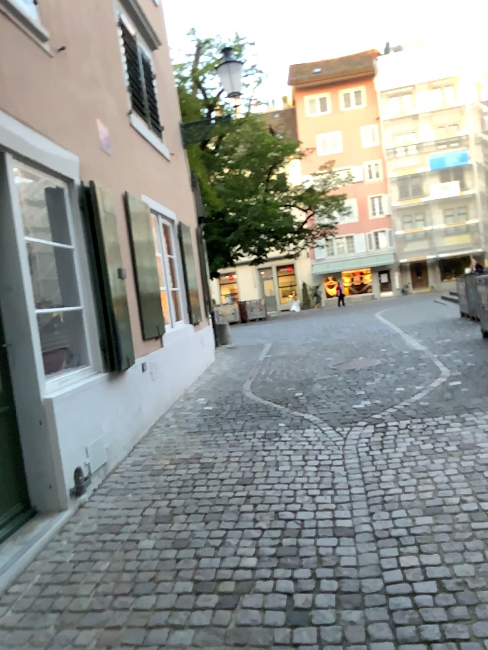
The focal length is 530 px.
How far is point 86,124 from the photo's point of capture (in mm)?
4496

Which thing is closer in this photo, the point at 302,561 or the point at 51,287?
the point at 302,561

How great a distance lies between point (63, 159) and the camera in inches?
149

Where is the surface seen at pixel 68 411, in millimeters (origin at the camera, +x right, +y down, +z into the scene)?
(-1134, 609, 3455)

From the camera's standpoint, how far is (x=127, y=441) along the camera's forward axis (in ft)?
14.9

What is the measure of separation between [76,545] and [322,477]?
5.18 feet

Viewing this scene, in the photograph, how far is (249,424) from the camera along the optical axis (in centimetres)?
497

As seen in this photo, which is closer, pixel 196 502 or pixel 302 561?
pixel 302 561

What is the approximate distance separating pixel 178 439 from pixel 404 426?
1.94 meters

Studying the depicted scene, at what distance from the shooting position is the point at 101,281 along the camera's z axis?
13.9 feet

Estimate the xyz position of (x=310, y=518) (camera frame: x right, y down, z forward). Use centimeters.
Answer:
(37, 112, 296)

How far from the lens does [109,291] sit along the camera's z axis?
4336 mm

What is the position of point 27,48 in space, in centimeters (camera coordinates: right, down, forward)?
(-138, -173, 340)

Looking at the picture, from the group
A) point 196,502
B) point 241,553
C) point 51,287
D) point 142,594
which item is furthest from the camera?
point 51,287

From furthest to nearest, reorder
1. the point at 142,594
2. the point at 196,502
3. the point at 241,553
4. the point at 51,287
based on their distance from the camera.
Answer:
the point at 51,287, the point at 196,502, the point at 241,553, the point at 142,594

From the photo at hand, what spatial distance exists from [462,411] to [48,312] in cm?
349

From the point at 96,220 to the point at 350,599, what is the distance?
3219 millimetres

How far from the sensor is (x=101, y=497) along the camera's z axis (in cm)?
352

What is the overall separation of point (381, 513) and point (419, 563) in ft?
1.75

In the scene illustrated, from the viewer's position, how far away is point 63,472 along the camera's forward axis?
132 inches

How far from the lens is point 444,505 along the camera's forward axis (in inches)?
114

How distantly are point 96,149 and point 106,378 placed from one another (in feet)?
6.66
